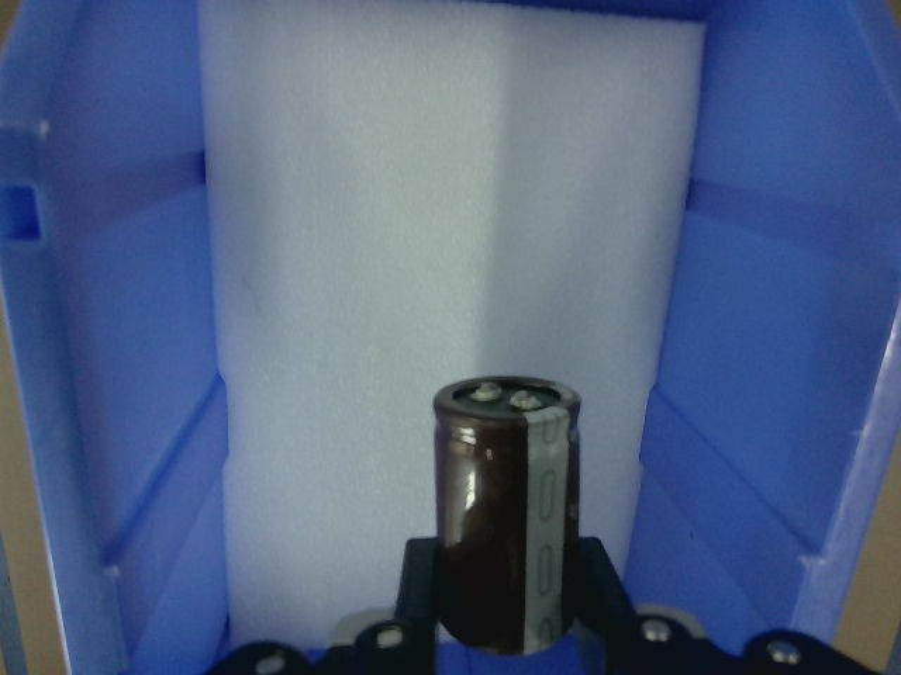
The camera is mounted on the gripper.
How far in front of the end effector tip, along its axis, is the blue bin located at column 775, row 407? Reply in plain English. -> 1.2 in more.
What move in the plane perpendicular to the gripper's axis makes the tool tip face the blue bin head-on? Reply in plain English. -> I'd say 3.1 in to the right and 1.4 in up.
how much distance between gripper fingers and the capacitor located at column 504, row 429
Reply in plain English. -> 2.0 in, roughly.
